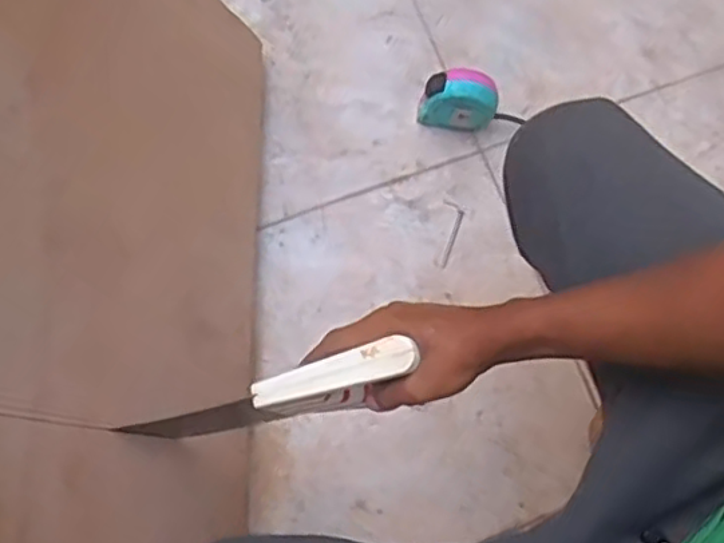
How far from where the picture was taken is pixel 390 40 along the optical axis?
94.0cm

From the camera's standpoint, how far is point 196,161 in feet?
2.526

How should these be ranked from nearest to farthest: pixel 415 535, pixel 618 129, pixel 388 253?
pixel 618 129 < pixel 415 535 < pixel 388 253

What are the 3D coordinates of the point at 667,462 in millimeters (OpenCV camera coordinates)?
(214, 135, 523)

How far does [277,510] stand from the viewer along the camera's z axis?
0.757 meters

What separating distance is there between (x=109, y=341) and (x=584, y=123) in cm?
41.1

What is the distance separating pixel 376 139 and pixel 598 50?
0.285 meters

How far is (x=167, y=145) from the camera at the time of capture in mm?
729

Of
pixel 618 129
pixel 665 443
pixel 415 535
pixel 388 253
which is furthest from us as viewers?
pixel 388 253

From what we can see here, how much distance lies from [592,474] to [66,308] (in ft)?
1.342

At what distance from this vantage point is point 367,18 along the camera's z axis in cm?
94.7

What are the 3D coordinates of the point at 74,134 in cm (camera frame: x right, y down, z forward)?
(-22.4, -10.4, 61.0)

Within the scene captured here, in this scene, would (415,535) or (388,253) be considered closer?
(415,535)

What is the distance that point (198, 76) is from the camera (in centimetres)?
77.7

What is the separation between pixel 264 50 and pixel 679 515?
67.6 cm

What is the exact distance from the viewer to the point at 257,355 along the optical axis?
32.03 inches

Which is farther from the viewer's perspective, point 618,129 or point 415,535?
point 415,535

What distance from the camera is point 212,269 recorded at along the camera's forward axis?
765 mm

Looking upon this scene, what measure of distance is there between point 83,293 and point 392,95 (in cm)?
47.1

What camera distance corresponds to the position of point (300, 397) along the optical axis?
53.9 cm

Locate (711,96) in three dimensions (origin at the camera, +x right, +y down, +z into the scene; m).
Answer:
(0.406, -0.199, 0.908)

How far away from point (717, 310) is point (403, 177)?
502 millimetres
